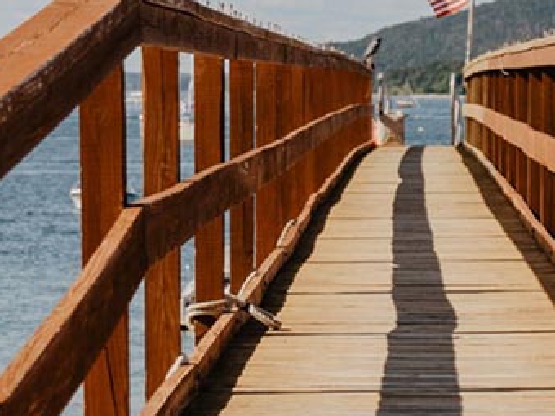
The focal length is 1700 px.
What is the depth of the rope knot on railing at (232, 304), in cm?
634.0
